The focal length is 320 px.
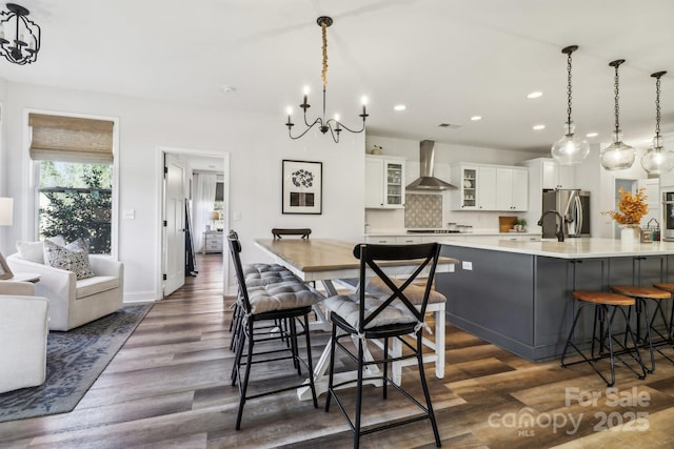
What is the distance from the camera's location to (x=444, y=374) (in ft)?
7.52

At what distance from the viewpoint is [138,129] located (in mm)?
4121

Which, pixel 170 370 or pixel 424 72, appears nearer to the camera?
pixel 170 370

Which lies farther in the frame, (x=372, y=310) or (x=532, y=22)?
(x=532, y=22)

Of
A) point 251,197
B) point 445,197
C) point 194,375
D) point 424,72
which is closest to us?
point 194,375

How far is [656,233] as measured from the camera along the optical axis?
4.96m

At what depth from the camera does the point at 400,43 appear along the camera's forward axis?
9.02 feet

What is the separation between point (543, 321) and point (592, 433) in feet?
3.27

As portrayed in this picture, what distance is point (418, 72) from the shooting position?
3.29m

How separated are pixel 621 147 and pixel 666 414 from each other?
7.51 feet

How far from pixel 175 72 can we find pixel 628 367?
4.75 m

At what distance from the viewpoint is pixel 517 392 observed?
81.3 inches

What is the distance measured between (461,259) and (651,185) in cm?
532

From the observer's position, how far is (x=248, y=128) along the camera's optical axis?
4.57m

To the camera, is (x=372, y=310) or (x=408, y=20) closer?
(x=372, y=310)

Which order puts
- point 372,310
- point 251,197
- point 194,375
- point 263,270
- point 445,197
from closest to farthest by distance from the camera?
1. point 372,310
2. point 194,375
3. point 263,270
4. point 251,197
5. point 445,197

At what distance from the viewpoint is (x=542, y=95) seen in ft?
12.6

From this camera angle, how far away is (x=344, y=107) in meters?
4.34

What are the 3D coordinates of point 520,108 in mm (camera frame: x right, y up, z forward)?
(2449, 1544, 4320)

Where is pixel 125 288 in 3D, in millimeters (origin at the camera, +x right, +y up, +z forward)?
(-2677, -814, 4109)

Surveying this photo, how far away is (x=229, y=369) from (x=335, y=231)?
9.68 feet

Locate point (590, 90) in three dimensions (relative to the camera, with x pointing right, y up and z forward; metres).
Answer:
(2.88, 1.52, 3.68)

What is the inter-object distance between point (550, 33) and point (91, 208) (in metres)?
5.20
